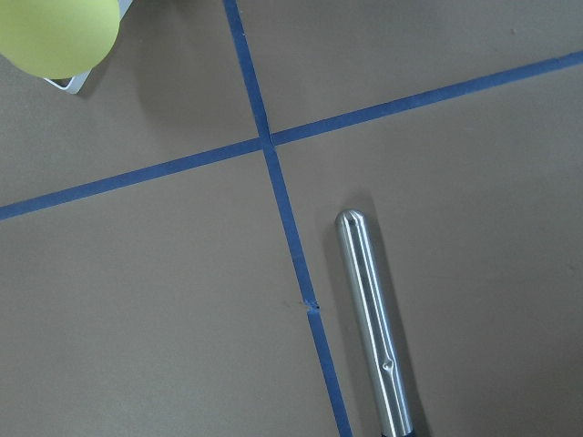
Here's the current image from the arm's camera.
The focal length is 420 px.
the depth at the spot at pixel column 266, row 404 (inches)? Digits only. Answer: 13.5
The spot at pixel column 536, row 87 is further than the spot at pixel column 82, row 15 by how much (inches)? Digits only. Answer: 4.0
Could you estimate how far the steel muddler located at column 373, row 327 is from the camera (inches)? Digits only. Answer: 12.8
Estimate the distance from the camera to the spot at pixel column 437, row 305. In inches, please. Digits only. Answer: 13.3
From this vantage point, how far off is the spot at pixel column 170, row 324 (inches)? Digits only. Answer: 13.4
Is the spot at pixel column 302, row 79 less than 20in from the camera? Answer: yes
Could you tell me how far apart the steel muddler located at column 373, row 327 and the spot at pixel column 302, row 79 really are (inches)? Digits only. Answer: 7.8
